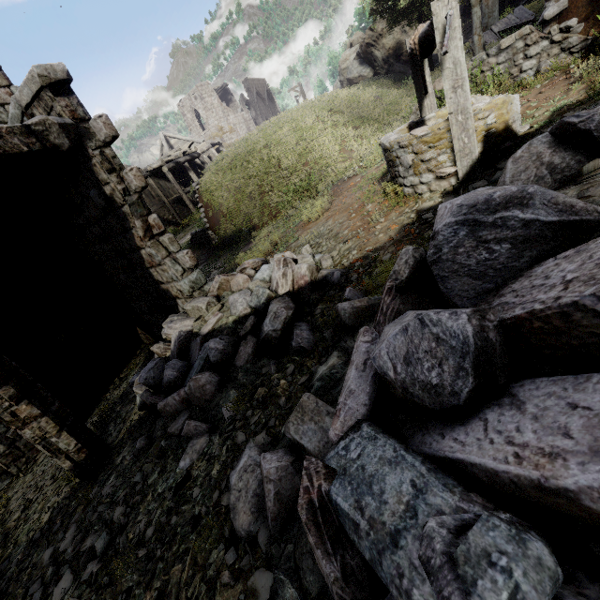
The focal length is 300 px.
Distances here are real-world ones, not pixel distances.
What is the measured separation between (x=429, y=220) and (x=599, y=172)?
1822mm

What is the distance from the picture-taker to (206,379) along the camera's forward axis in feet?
13.2

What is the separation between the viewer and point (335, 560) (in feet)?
4.73

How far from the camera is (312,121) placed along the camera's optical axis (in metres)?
11.8

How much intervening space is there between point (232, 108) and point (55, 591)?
4878 centimetres

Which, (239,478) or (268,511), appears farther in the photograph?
(239,478)

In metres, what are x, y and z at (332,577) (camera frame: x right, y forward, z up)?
(0.15, 1.43, -1.32)

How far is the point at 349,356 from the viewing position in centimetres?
313

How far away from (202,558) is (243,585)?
0.54 m

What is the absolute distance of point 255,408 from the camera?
346 cm

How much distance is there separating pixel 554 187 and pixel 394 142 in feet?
8.48

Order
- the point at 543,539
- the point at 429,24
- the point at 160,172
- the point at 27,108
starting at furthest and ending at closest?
the point at 160,172 > the point at 27,108 > the point at 429,24 > the point at 543,539

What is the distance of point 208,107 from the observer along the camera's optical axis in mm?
36406

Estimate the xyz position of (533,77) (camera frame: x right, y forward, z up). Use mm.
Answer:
(4401, 5645, 4189)

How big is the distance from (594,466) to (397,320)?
1184mm

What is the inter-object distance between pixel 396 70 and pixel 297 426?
95.0 ft

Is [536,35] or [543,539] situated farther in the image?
[536,35]

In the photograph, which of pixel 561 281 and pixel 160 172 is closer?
pixel 561 281

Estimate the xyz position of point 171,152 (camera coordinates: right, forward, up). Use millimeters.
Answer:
(-11910, 27719, 13643)

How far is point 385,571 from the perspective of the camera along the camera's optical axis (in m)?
1.18

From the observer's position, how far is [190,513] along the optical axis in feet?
9.55

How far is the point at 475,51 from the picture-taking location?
7.28 meters

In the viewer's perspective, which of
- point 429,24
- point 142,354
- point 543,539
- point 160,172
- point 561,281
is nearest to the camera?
point 543,539
